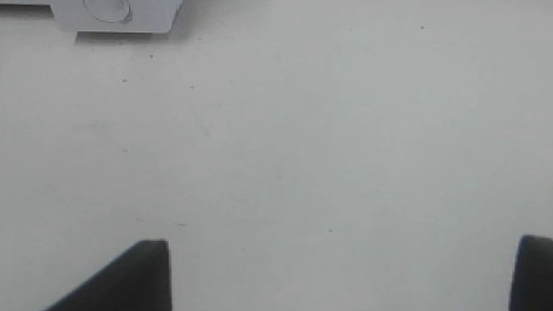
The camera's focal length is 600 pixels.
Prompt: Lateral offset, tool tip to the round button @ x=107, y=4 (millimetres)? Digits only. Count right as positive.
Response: -181

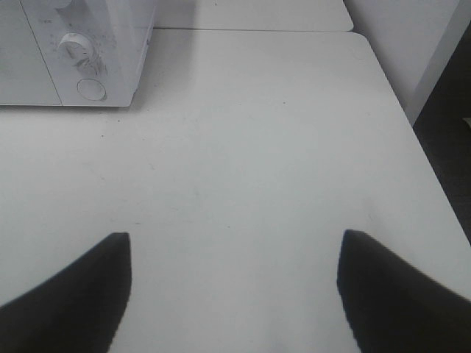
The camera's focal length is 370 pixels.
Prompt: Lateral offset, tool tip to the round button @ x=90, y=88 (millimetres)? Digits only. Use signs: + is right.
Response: -183

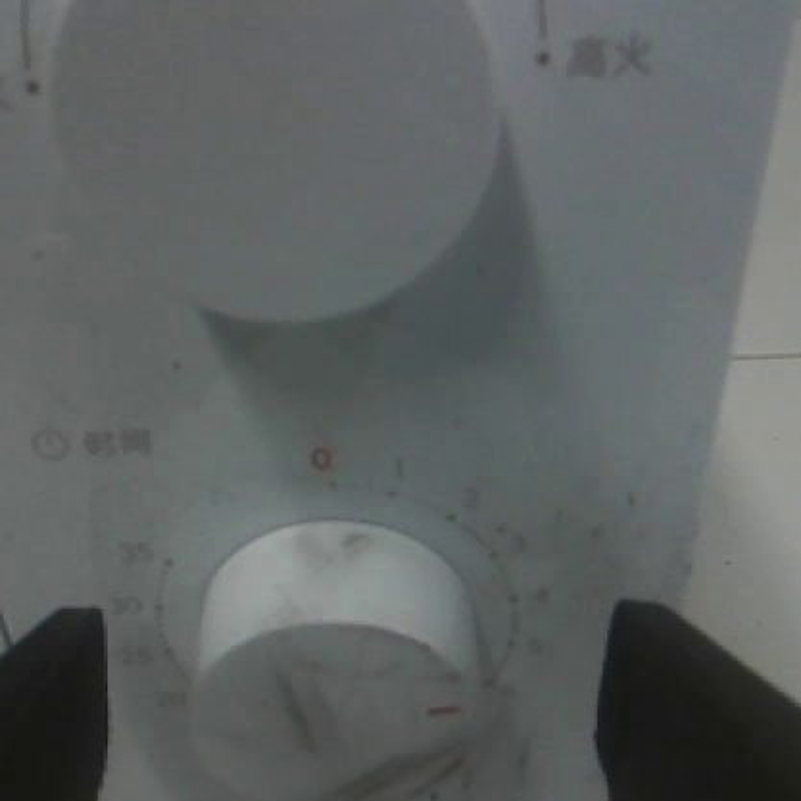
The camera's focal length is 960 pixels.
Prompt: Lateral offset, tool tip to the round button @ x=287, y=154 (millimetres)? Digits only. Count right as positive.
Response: -6

